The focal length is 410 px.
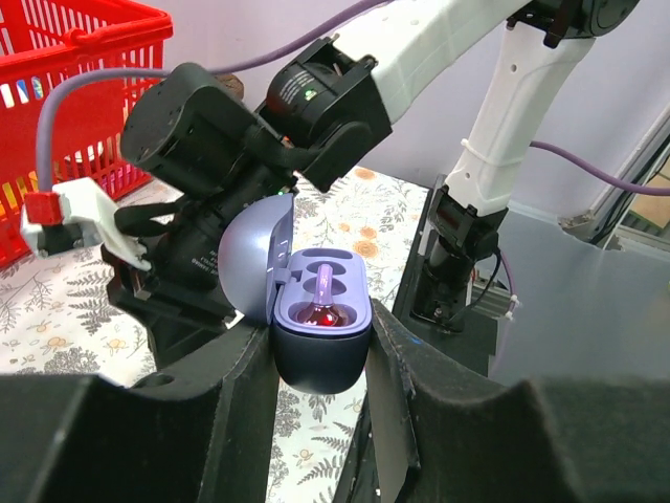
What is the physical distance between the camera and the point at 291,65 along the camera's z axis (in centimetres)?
29.2

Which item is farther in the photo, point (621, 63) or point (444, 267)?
point (621, 63)

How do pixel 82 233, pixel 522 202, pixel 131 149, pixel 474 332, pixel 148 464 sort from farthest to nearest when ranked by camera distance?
pixel 522 202, pixel 474 332, pixel 82 233, pixel 131 149, pixel 148 464

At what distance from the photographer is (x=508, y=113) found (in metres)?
0.394

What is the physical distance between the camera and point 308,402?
0.423 m

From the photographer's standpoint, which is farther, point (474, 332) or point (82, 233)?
point (474, 332)

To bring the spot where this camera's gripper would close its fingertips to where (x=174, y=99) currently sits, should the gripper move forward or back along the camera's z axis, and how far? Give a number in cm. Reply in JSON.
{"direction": "forward", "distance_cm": 8.0}

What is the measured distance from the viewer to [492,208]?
469 mm

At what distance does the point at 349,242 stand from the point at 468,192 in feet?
0.686

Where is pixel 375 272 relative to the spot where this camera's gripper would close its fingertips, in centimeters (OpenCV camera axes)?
(7.0, 0.7, 43.5)

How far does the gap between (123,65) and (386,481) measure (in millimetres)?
553

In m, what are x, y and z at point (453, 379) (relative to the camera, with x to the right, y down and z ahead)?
(0.023, 0.023, 0.075)

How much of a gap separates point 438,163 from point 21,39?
72.9 cm

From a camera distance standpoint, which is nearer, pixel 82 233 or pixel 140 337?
pixel 82 233

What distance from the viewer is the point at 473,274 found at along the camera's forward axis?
1.968 feet

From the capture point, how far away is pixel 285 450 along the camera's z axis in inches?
15.16

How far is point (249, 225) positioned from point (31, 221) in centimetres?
20.0

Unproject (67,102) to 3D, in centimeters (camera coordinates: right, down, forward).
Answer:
(-28.5, -16.8, 44.6)

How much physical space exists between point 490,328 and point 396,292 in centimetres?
13.1

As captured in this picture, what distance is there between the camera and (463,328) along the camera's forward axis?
0.529 metres

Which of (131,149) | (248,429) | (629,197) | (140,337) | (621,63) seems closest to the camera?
(248,429)

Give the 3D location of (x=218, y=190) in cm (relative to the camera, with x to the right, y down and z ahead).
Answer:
(-6.9, -4.1, 26.2)

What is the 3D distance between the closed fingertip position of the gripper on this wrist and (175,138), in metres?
0.139

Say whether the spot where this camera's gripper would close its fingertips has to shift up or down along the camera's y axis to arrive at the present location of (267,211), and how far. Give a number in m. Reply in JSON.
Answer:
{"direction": "up", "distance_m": 0.030}

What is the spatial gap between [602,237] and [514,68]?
503mm

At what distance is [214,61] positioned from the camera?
811 mm

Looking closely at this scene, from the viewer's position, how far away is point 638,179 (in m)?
0.666
